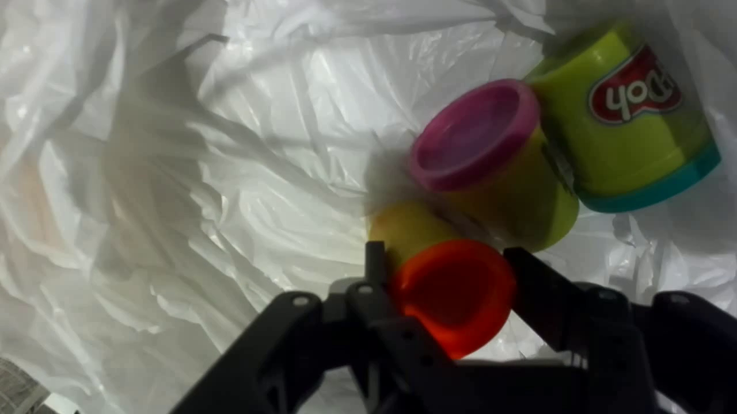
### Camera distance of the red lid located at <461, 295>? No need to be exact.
That's 15cm.

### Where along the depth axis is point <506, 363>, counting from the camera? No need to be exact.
Approximately 10cm.

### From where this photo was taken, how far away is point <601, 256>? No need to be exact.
20cm, roughly.

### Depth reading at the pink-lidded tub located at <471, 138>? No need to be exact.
Around 16cm.

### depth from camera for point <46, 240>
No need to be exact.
That's 14cm.

